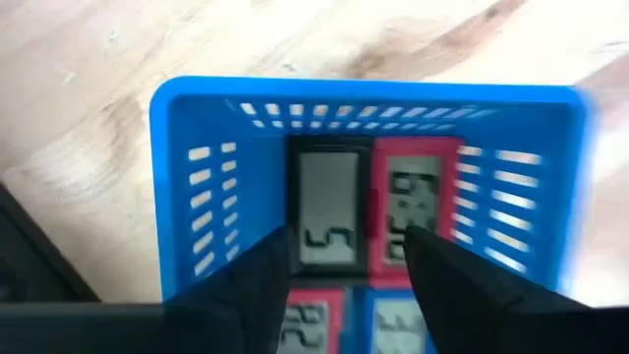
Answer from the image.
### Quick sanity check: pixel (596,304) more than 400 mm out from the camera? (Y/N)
N

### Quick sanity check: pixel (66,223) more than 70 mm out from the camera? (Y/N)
Y

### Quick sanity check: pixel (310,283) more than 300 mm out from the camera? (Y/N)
N

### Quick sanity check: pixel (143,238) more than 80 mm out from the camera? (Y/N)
Y

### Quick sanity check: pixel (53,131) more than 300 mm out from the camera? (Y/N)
N

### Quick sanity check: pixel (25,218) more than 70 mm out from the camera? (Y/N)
Y

